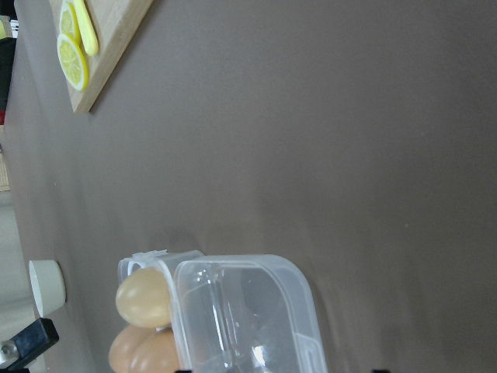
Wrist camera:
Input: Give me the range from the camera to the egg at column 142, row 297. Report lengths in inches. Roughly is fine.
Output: 10 inches.
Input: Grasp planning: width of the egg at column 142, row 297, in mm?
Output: 38 millimeters.
